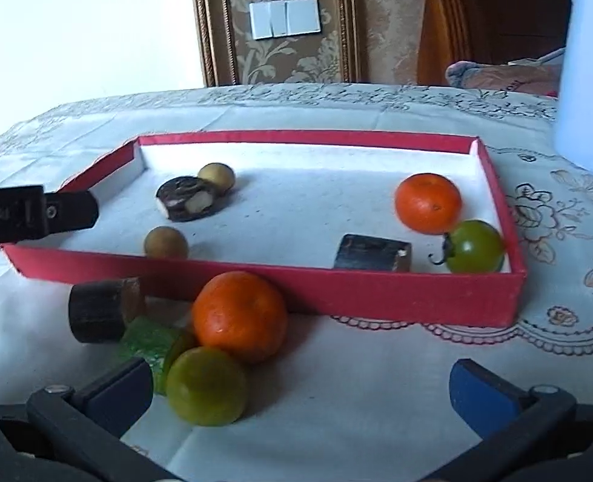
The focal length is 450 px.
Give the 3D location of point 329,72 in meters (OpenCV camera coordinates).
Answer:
(0.084, -0.439, 1.119)

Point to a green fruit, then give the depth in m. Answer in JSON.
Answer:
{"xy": [205, 387], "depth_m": 0.165}

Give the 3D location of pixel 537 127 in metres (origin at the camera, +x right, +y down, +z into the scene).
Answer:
(0.286, -0.137, 0.472)

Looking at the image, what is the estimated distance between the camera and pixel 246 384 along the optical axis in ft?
0.572

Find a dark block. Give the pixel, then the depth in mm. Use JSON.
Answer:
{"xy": [373, 251], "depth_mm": 217}

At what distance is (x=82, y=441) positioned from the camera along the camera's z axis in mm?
66

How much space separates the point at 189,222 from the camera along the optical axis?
1.082 ft

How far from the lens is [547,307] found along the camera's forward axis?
21.8 centimetres

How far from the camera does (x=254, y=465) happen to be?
0.517 feet

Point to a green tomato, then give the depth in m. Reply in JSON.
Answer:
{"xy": [475, 247], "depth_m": 0.227}

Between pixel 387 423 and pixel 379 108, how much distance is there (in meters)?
0.451

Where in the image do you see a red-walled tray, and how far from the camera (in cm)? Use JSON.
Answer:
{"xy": [374, 292], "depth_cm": 21.0}

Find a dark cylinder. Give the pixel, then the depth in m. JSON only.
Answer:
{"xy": [105, 310], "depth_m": 0.209}

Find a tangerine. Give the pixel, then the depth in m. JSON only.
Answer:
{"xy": [427, 202], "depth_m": 0.271}

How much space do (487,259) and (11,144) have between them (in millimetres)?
723

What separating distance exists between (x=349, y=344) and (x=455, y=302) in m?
0.055

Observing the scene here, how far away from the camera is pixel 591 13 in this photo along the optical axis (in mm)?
318

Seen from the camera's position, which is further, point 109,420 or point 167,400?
point 167,400

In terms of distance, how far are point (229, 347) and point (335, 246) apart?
0.382 feet

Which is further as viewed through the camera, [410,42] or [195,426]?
[410,42]

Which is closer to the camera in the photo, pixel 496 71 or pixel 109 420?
pixel 109 420

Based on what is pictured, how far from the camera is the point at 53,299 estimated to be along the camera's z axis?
0.259 metres

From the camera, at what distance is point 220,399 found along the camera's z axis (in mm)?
166
